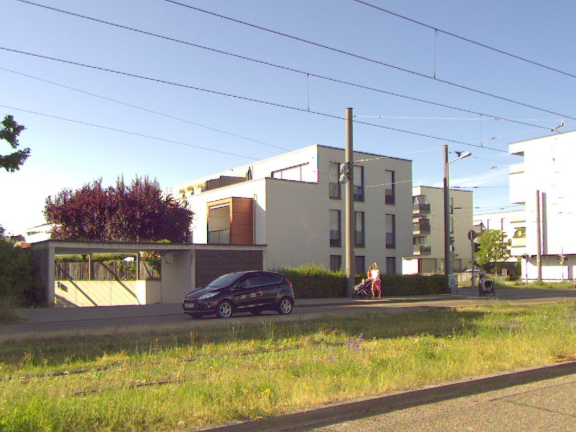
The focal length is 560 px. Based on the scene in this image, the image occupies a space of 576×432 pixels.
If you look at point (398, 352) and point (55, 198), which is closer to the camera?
point (398, 352)

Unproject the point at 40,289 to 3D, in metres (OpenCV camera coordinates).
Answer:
(-10.00, 2.82, 21.36)

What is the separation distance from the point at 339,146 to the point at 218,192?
29.1 ft

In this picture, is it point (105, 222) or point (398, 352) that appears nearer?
point (398, 352)

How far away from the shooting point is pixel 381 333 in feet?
40.2

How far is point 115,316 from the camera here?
14.9 meters

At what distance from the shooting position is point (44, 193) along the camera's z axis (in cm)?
3466

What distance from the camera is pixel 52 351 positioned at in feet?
29.3

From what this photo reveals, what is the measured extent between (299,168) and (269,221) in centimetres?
556

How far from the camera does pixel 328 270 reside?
101 feet

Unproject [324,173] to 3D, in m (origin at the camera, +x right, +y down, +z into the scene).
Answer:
(2.19, -2.52, 36.56)

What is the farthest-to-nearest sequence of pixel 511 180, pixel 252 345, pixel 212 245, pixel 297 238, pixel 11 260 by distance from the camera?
pixel 511 180 → pixel 297 238 → pixel 212 245 → pixel 11 260 → pixel 252 345

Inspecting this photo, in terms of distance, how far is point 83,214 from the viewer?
107ft

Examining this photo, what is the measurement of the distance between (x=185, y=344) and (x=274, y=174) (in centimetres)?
2429

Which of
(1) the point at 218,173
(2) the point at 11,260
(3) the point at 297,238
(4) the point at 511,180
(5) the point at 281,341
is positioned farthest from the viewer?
(4) the point at 511,180

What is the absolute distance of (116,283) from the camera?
30.2 meters

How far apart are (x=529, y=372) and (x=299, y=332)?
16.3ft

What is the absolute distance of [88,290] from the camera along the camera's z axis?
30979 millimetres

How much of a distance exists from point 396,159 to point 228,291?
27.0 metres

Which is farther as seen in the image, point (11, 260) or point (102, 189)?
point (102, 189)

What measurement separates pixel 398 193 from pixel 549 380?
3488cm

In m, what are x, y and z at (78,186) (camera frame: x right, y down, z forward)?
(-13.71, -1.92, 35.25)

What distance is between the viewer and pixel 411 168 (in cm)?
4300
